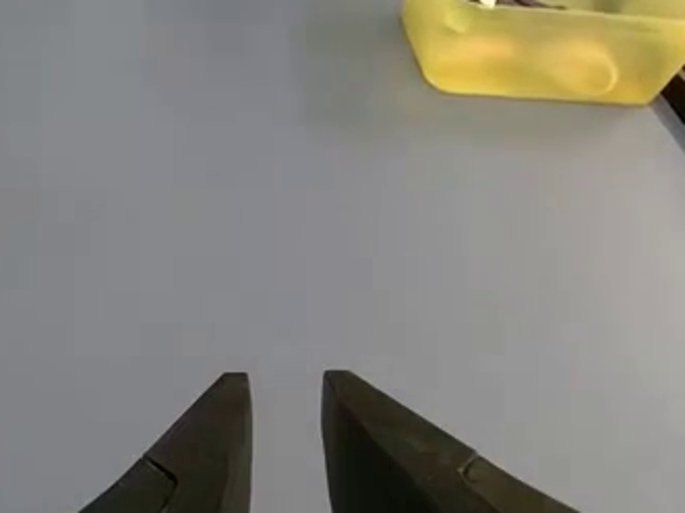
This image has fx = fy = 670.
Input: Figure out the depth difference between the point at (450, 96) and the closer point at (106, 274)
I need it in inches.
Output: Just about 6.6 inches.
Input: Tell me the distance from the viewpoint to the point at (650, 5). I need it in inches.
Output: About 21.3 inches from the camera.
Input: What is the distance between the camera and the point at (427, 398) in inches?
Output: That's 11.8 inches.
